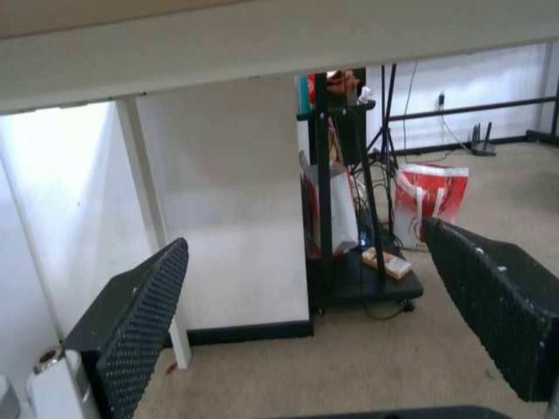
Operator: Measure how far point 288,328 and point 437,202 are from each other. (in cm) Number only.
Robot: 80.8
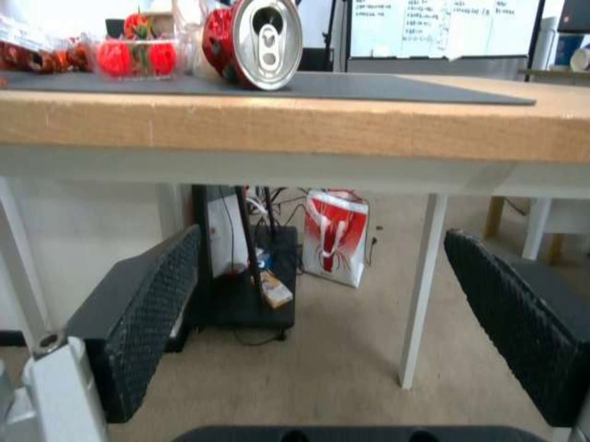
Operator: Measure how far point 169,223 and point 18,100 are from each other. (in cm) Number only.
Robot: 85.7
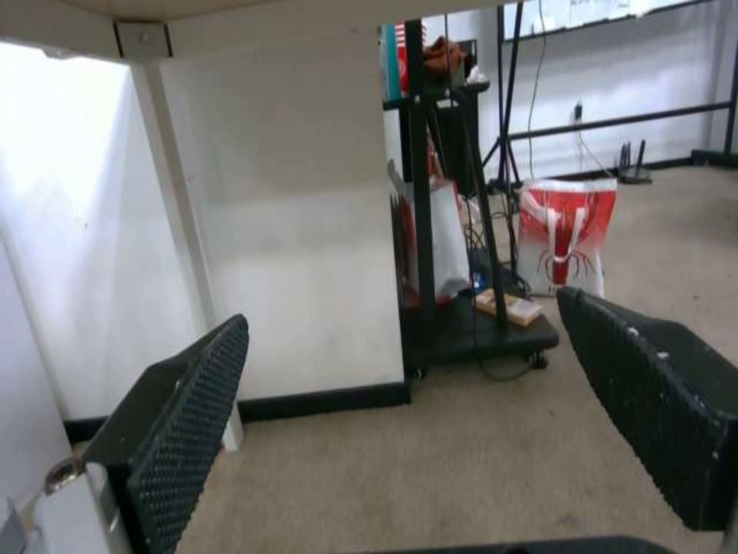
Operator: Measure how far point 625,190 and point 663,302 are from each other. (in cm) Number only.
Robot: 151.5
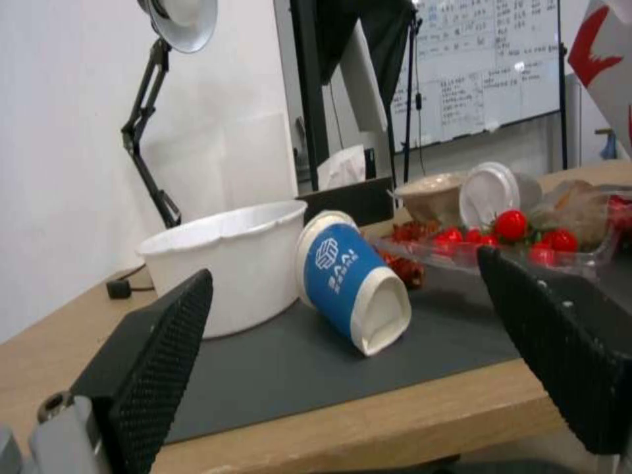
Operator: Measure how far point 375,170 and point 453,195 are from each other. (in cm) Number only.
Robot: 233.8
